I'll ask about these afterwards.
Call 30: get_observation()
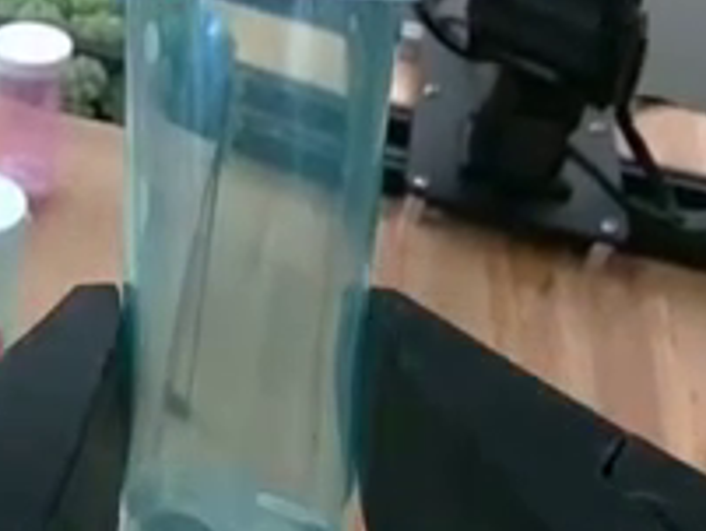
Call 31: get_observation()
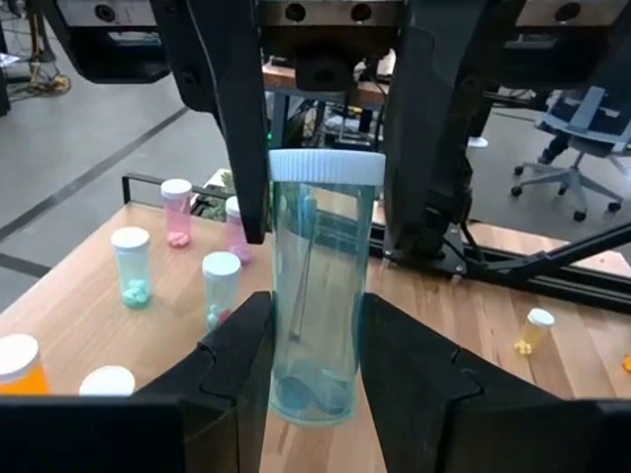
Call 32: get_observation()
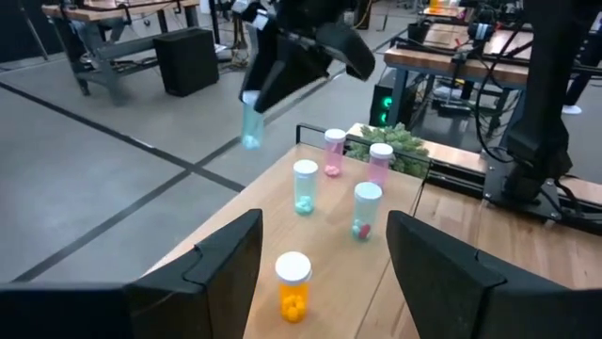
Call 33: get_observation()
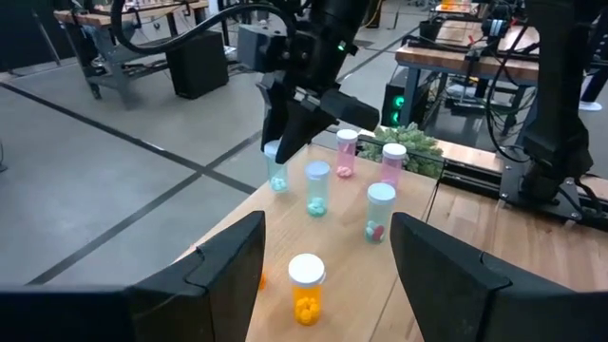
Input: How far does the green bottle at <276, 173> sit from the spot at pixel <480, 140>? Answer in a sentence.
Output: Measured in 3D, the distance from the spot at pixel <480, 140> to the green bottle at <276, 173> is 222.1 centimeters.
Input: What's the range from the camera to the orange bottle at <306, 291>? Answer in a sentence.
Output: Measured from the camera, the orange bottle at <306, 291> is 22.7 centimeters away.
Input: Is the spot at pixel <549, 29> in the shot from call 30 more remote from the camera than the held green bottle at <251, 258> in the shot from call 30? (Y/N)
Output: Y
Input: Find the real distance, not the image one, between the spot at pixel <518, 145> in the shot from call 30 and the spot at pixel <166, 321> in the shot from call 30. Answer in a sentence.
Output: Taking depth into account, the spot at pixel <518, 145> in the shot from call 30 and the spot at pixel <166, 321> in the shot from call 30 are 58.3 centimeters apart.
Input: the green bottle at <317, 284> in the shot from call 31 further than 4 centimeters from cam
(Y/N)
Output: Y
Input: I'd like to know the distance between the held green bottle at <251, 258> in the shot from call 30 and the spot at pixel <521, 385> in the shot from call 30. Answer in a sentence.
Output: The actual distance between the held green bottle at <251, 258> in the shot from call 30 and the spot at pixel <521, 385> in the shot from call 30 is close to 2.5 centimeters.
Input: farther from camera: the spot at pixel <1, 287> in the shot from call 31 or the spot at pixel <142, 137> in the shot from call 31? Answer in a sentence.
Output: Between the spot at pixel <1, 287> in the shot from call 31 and the spot at pixel <142, 137> in the shot from call 31, the one lying at greater depth is the spot at pixel <142, 137> in the shot from call 31.
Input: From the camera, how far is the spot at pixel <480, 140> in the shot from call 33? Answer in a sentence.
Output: The z-distance from the camera to the spot at pixel <480, 140> in the shot from call 33 is 217.5 centimeters.
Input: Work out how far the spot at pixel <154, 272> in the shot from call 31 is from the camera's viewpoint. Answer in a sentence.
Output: Measured from the camera, the spot at pixel <154, 272> in the shot from call 31 is 36.7 centimeters away.
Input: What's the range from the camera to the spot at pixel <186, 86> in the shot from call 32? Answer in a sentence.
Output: The camera sees the spot at pixel <186, 86> in the shot from call 32 at a depth of 311.6 centimeters.
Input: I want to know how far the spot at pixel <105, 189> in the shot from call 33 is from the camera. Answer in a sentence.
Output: The camera's distance to the spot at pixel <105, 189> in the shot from call 33 comes out to 198.6 centimeters.
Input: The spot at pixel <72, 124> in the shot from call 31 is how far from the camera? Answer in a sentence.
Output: From where the picture was taken, the spot at pixel <72, 124> in the shot from call 31 is about 291.0 centimeters away.
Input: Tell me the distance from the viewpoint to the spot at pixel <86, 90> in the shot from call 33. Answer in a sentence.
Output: The spot at pixel <86, 90> in the shot from call 33 appears at a camera distance of 337.0 centimeters.
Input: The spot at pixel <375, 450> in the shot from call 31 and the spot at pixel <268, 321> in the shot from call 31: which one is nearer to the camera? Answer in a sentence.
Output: Of the spot at pixel <375, 450> in the shot from call 31 and the spot at pixel <268, 321> in the shot from call 31, the shallower in depth is the spot at pixel <268, 321> in the shot from call 31.
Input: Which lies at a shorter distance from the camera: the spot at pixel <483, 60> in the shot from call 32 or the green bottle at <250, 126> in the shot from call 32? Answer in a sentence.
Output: From the camera's viewpoint, the closer of the spot at pixel <483, 60> in the shot from call 32 and the green bottle at <250, 126> in the shot from call 32 is the green bottle at <250, 126> in the shot from call 32.
